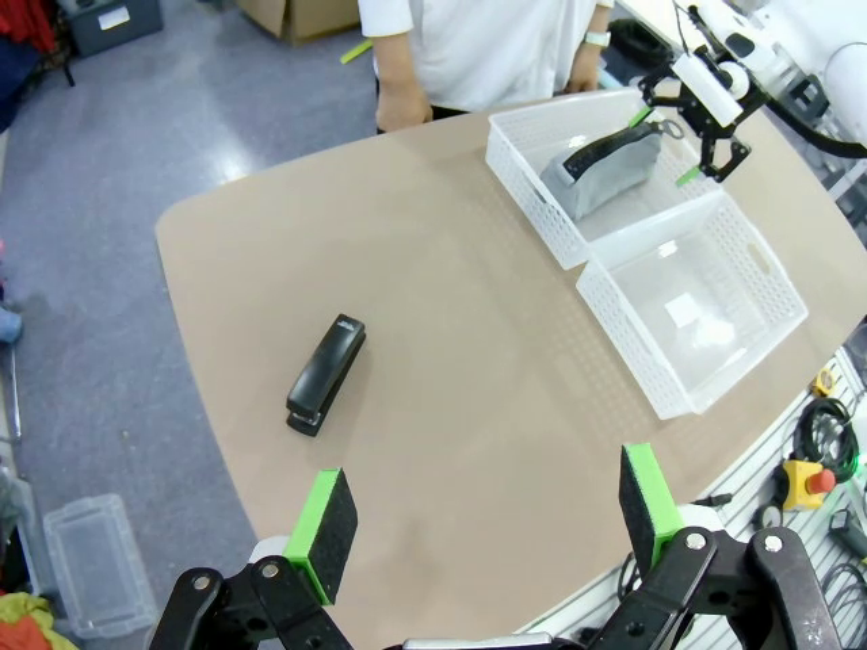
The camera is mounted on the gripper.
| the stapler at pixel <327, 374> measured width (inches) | 1.4 |
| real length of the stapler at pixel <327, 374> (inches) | 4.7 |
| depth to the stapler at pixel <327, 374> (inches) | 17.1 |
